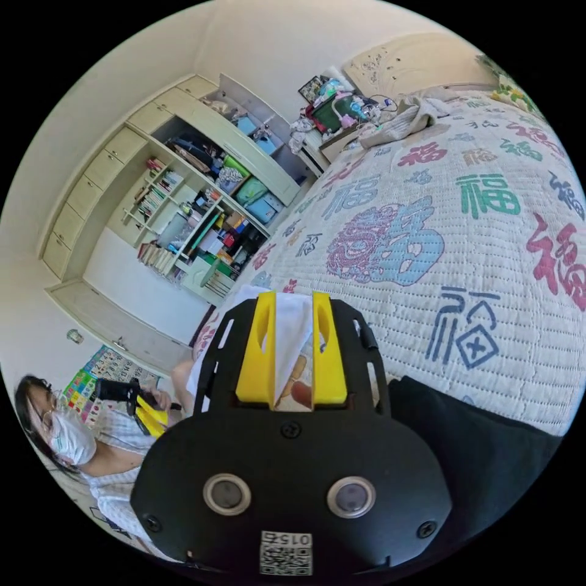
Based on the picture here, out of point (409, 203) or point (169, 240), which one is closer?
point (409, 203)

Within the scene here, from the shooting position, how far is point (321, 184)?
2.139ft

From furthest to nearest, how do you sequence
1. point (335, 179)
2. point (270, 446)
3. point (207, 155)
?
point (207, 155)
point (335, 179)
point (270, 446)

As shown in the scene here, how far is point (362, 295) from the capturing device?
0.21 meters

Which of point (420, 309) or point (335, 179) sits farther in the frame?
point (335, 179)

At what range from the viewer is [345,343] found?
7.8 cm

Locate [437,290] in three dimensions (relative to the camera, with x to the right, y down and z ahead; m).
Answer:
(0.149, -0.006, 0.137)

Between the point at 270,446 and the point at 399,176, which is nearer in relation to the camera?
the point at 270,446

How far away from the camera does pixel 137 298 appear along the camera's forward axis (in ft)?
6.01

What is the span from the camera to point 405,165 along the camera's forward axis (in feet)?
0.91

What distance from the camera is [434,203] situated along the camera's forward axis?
0.18m

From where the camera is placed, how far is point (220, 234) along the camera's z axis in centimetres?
214.0

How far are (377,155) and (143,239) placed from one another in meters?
2.67

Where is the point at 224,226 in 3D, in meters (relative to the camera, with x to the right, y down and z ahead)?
(-0.864, -0.903, 2.024)

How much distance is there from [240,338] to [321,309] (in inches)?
1.90

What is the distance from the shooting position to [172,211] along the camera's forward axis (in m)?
1.85

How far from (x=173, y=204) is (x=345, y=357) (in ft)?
8.90

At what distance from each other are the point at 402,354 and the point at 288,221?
61.9 centimetres

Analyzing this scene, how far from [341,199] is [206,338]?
58.6cm

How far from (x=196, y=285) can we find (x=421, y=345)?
2.13 meters

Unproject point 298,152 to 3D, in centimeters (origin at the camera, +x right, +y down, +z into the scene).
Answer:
(7.9, -158.4, 150.7)

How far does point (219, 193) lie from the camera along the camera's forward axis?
1732 millimetres

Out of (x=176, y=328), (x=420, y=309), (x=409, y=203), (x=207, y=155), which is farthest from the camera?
(x=176, y=328)
